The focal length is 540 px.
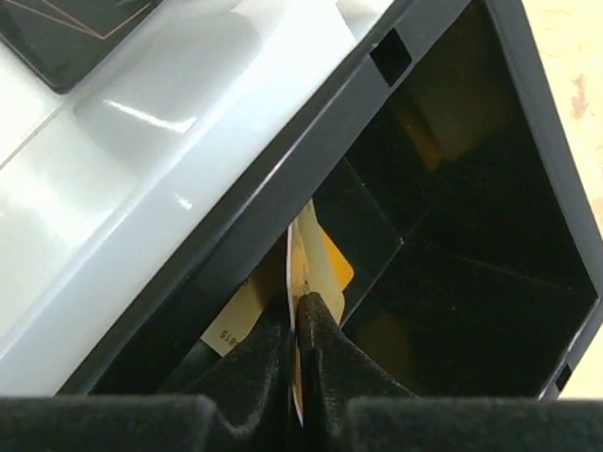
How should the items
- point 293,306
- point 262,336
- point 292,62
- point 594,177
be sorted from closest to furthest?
point 292,62 → point 262,336 → point 293,306 → point 594,177

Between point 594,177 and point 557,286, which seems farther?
point 594,177

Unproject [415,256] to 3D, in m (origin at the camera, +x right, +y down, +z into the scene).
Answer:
(0.044, 0.012, 0.206)

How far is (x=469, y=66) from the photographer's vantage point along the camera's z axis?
0.115 metres

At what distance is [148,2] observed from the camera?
13.5 cm

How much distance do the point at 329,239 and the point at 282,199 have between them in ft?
0.359

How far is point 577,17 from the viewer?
10.06 inches

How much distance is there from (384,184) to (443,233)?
0.090ft

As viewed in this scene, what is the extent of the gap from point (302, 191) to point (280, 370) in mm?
31

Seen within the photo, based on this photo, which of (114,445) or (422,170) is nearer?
(114,445)

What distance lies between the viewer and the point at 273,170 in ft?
0.256

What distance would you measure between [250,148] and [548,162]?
0.263ft

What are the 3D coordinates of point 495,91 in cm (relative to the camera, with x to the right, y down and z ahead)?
(4.1, -2.9, 11.6)

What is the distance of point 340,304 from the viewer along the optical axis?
0.194m

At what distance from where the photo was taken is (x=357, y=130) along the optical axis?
86mm

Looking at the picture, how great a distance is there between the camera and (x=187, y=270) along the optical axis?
0.073 m

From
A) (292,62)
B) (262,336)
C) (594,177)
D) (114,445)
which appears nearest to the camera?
(114,445)

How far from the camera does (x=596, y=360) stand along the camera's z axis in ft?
1.148

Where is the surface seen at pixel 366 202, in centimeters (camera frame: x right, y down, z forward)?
(2.4, -0.9, 19.7)

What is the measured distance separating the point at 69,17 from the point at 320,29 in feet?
0.246

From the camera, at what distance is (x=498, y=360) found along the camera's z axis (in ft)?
0.518

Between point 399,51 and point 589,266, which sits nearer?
point 399,51

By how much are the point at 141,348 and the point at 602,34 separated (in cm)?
28.8
